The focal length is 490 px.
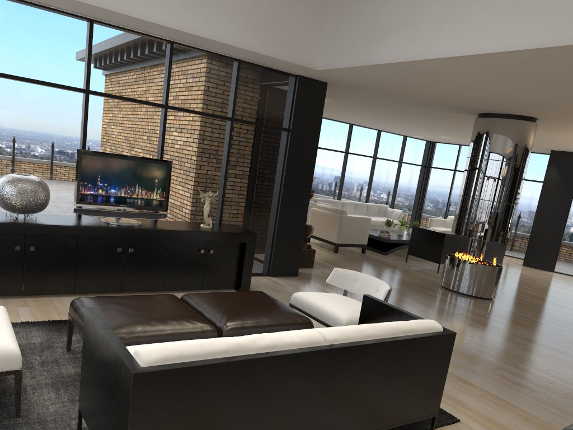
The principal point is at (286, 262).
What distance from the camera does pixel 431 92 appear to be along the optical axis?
626cm

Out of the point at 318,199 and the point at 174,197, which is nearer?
the point at 174,197

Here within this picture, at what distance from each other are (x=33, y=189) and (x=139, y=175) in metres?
1.06

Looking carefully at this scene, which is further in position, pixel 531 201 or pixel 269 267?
pixel 531 201

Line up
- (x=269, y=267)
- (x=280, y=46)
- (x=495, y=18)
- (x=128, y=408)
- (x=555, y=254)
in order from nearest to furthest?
1. (x=128, y=408)
2. (x=495, y=18)
3. (x=280, y=46)
4. (x=269, y=267)
5. (x=555, y=254)

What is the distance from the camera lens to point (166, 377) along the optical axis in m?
2.01

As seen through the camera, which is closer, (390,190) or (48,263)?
(48,263)

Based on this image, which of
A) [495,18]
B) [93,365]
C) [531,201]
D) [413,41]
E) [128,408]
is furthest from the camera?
[531,201]

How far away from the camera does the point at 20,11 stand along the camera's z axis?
4702 mm

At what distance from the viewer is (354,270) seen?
835cm

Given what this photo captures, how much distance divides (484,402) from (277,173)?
4036 millimetres

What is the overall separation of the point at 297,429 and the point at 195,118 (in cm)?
442

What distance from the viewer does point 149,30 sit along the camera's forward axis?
5.14 m

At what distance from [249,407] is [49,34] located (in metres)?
4.46

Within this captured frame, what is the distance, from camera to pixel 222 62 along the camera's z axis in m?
5.93

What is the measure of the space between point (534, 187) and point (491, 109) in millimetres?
6764

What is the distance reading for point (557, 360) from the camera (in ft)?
17.2

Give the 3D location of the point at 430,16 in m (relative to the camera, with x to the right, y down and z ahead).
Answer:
(1.33, -2.27, 4.57)

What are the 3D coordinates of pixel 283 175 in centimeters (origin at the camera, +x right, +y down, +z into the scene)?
(-3, -118, 671)

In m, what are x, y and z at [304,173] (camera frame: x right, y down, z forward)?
(0.25, -1.23, 6.87)

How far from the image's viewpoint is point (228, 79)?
237 inches

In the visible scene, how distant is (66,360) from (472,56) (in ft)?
13.5

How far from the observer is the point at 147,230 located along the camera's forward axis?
511 cm
